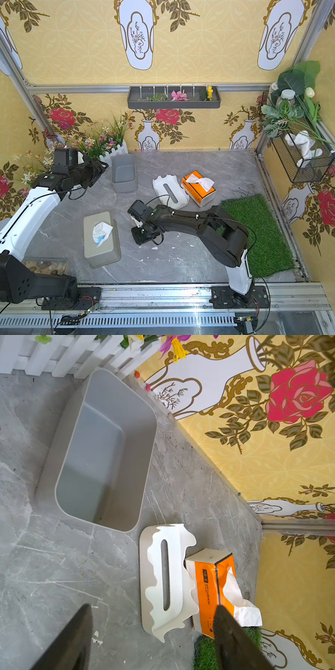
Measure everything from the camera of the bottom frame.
[request] Is the grey bin at pixel x=103, y=453 on the gripper's line, within 48 mm?
[reply] Nope.
[request] Compute the depth of the grey bin at pixel x=103, y=453 in camera coordinates. Answer in millimetres. Number only.
[reply] 373
